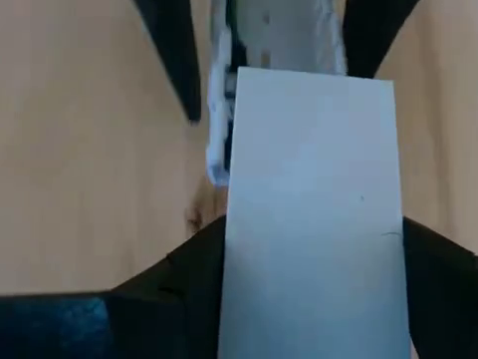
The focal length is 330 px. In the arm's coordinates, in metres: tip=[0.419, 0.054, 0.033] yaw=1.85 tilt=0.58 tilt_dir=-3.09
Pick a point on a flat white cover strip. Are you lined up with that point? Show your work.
Flat white cover strip: at (309, 208)
Spot straight below the gripper: (314, 236)
Offset right in the image ≈ -0.008 m
Offset up in the image ≈ 0.006 m
Image right, in the arm's axes = (cos(yaw), sin(yaw)) = (cos(1.85), sin(1.85)) = (-0.276, 0.961)
Image up, in the arm's axes = (-sin(yaw), cos(yaw)) = (-0.961, -0.276)
Move = offset right × image right + offset up × image up = -0.008 × (-0.276, 0.961) + 0.006 × (-0.961, -0.276) = (-0.004, -0.009) m
Goal = tip + move = (0.419, 0.054) + (-0.004, -0.009) = (0.415, 0.045) m
Distance to move = √((-0.004)² + (-0.009)²) = 0.010 m
Lined up (within 0.02 m)? 0.010 < 0.02, so yes
